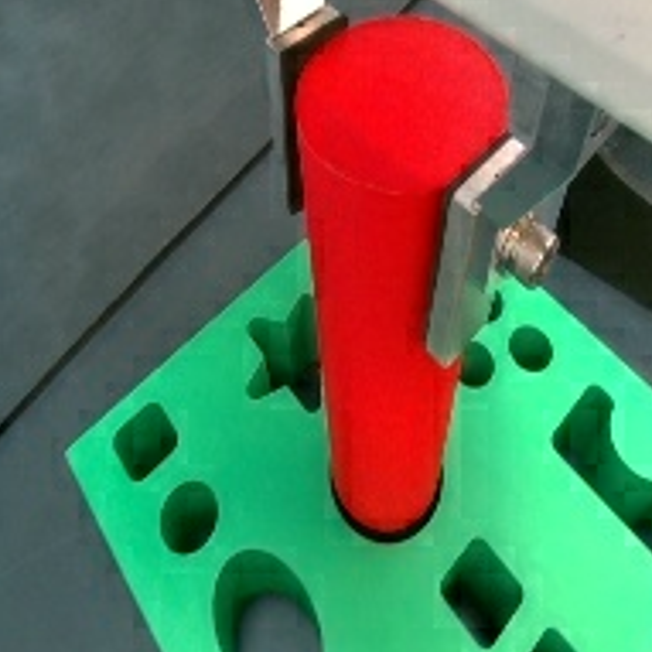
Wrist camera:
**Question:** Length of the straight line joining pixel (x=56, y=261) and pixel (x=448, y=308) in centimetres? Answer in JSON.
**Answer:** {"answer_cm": 29.6}

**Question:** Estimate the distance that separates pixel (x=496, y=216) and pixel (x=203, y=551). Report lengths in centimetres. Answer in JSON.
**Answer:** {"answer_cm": 18.2}

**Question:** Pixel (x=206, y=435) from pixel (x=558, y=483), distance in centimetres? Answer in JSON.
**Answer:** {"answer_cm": 16.6}

